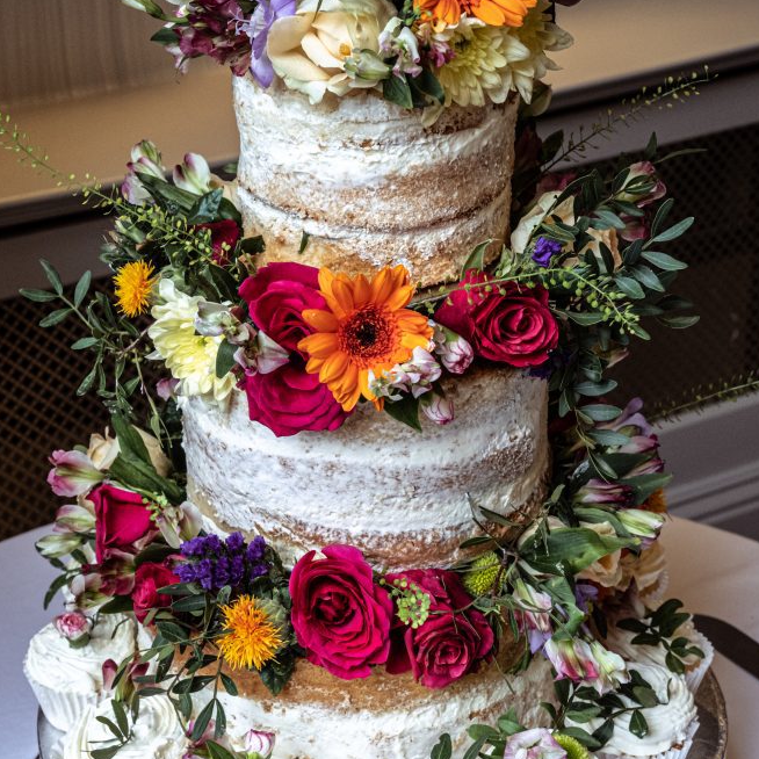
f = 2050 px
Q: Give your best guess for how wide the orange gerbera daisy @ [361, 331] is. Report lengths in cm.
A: 7.0 centimetres
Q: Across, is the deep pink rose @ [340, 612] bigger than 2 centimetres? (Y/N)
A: Y
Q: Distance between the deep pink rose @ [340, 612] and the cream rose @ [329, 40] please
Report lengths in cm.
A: 29.4 centimetres
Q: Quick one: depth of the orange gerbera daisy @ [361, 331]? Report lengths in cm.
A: 101.8 centimetres
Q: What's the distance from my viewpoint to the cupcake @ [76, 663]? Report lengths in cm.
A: 124.2 centimetres
